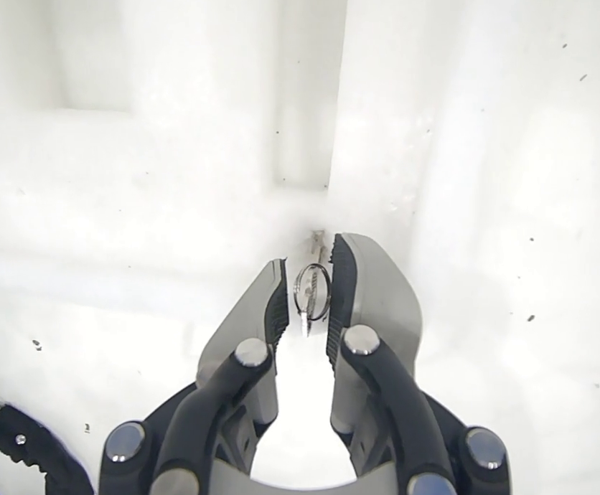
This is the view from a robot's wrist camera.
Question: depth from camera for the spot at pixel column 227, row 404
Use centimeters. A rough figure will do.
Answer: 8 cm

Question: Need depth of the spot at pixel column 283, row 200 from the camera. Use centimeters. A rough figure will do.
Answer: 16 cm

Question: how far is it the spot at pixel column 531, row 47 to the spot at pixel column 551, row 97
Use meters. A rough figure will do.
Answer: 0.02 m

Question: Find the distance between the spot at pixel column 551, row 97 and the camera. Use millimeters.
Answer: 122 mm

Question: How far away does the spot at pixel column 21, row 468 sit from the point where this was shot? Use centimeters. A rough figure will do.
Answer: 31 cm

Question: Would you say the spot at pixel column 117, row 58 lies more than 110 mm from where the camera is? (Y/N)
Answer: Y

